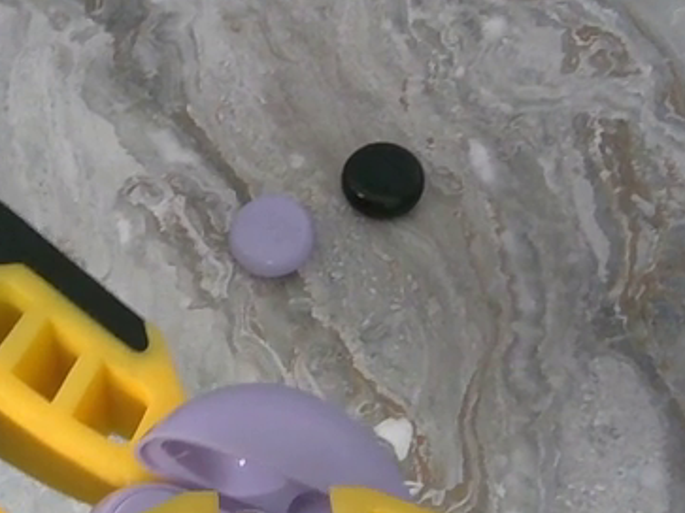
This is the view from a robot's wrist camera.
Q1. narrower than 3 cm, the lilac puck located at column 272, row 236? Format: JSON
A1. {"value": false}

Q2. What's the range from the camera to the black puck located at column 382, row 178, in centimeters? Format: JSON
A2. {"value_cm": 43.4}

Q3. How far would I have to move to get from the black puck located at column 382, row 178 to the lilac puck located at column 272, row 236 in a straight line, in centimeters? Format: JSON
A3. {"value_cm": 7.4}

